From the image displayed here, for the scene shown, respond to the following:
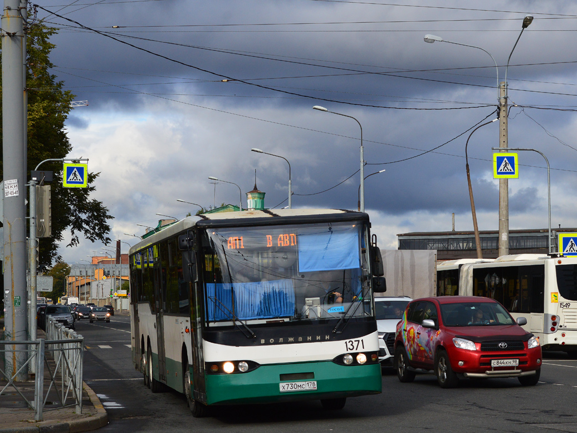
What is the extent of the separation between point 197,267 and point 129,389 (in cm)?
681

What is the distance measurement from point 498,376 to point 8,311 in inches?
359

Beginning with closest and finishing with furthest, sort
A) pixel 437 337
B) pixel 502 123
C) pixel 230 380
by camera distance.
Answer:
pixel 230 380 < pixel 437 337 < pixel 502 123

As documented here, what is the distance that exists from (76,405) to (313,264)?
3848mm

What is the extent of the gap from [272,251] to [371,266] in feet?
4.43

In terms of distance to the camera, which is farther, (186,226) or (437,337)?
(437,337)

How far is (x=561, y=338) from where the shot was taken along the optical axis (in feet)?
78.4

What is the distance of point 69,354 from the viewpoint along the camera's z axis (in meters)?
11.9

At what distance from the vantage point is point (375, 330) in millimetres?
11388

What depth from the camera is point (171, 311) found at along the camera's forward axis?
13557 millimetres

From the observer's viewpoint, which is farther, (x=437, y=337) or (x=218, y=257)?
(x=437, y=337)

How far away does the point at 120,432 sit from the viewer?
34.8 feet

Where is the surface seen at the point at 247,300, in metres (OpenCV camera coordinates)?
(-0.54, 1.09, 11.13)

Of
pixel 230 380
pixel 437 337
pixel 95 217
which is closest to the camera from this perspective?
pixel 230 380

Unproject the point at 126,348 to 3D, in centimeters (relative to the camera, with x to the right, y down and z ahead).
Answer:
(-637, 518, 3353)

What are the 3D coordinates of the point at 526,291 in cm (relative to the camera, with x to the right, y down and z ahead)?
(712, 225, 2570)

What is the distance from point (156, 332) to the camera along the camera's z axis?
15.3 meters

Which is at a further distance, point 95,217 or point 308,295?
point 95,217

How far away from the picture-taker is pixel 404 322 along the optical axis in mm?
17463

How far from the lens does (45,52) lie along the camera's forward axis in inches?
2022

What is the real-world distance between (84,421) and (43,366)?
2.96ft

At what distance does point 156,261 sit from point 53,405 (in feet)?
13.0

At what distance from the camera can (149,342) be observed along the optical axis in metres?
16.3
